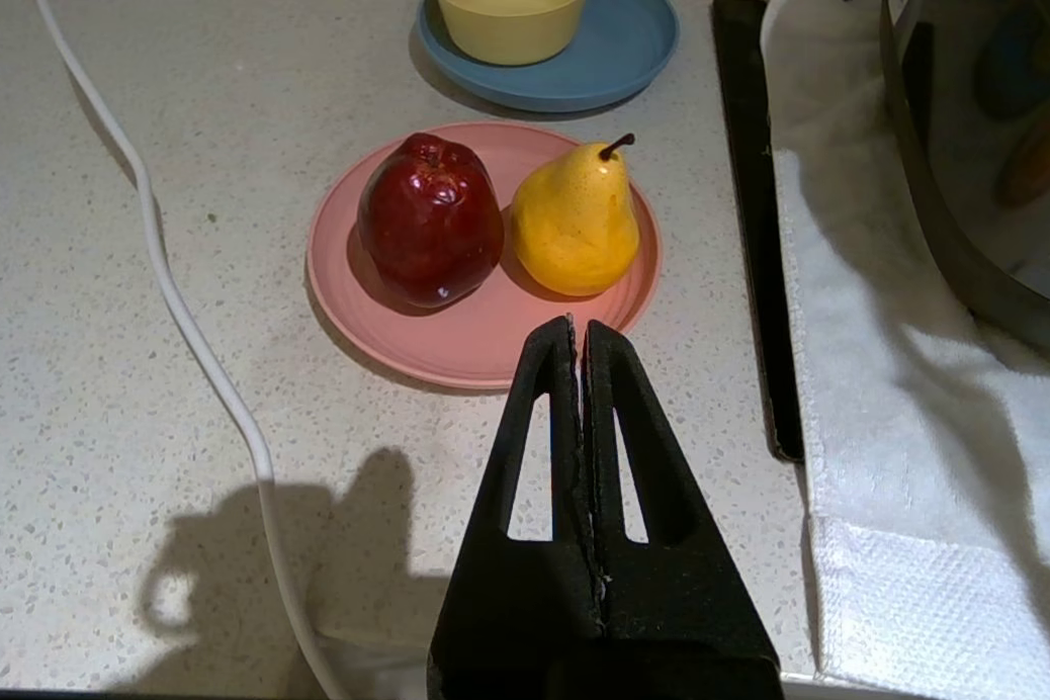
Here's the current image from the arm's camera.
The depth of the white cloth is 322 mm.
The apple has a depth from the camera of 309 mm.
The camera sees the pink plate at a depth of 340 mm.
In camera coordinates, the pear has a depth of 324 mm.
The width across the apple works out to 69 mm.
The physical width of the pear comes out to 62 mm.
